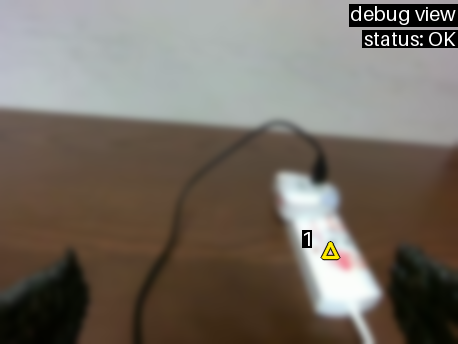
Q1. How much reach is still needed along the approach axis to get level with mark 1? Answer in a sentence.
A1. Ignoring sideways offset, mark 1 is ahead of the fingertips along the approach axis by 17.6 centimeters.

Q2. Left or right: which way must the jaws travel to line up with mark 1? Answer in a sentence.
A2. Measured against the claw, mark 1 lies right.

